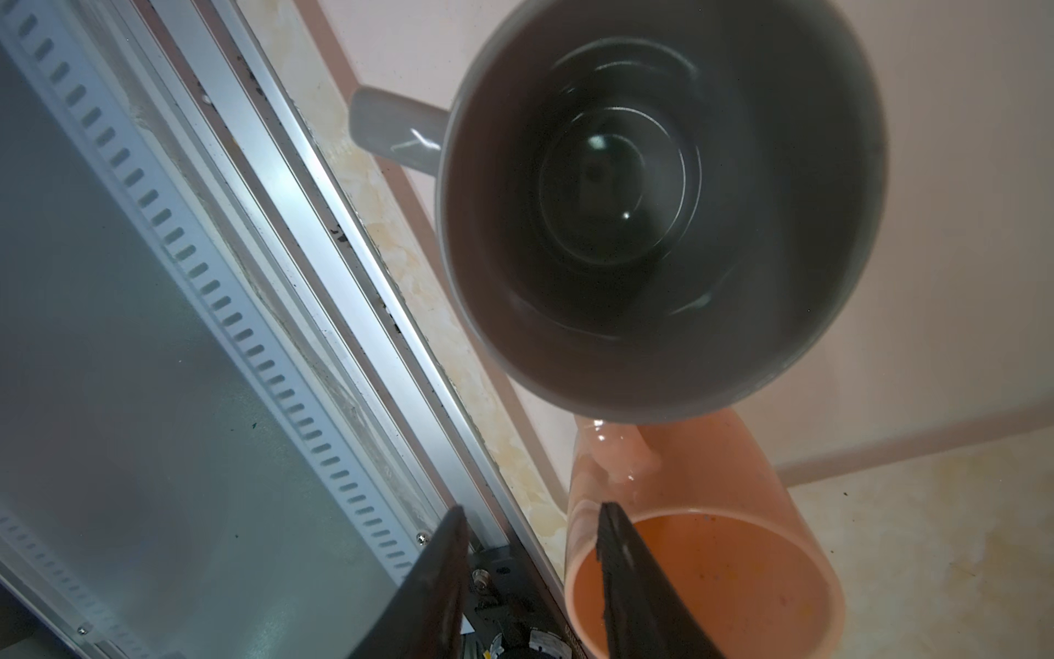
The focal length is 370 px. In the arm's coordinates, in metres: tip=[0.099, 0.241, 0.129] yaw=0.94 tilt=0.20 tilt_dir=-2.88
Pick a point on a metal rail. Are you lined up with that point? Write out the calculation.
Metal rail: pixel (342, 297)
Where the gripper would land: (560, 337)
Error right in the image: about -0.132 m
Error up in the image: about 0.014 m
Image right, in the arm's axes = (cos(yaw), sin(yaw)) = (cos(0.94), sin(0.94)) = (0.590, 0.808)
Image up, in the arm's axes = (-sin(yaw), cos(yaw)) = (-0.808, 0.590)
Move = error right * image right + error up * image up = -0.132 * (0.590, 0.808) + 0.014 * (-0.808, 0.590) = (-0.089, -0.098) m
New position = tip + move = (0.099, 0.241) + (-0.089, -0.098) = (0.010, 0.143) m
Distance to move = sqrt((-0.089)^2 + (-0.098)^2) = 0.132 m
Lined up (within 0.02 m)? 0.132 >= 0.02, so no
